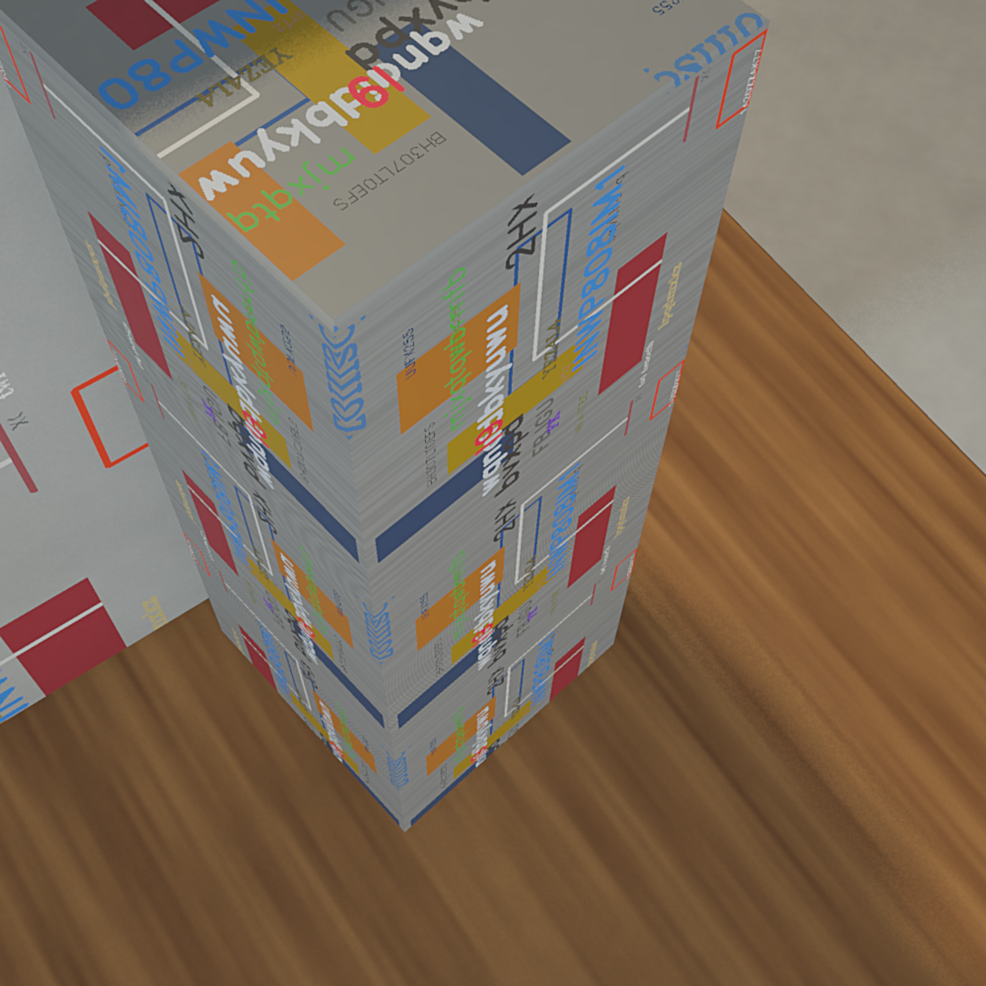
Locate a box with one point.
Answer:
(396, 320)

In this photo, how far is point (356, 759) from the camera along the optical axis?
314mm

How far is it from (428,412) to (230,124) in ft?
0.143

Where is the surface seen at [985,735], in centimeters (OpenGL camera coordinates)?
(12.5, -6.1, -34.2)

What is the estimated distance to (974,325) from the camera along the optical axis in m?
1.296

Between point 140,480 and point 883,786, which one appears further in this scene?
point 883,786

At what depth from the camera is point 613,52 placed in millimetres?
167

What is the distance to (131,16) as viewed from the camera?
6.64 inches

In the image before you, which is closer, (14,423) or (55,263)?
(55,263)

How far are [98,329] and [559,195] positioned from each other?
119 mm

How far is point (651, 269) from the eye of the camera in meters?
0.199

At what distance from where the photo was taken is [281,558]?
0.786 ft

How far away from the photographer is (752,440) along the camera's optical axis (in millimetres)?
383

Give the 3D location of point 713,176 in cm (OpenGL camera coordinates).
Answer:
(3.1, 4.5, -19.2)

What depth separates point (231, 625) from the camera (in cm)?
33.3

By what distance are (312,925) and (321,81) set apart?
21.5 cm

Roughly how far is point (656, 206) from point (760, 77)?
4.445 ft

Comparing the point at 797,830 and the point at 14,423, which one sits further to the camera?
the point at 797,830
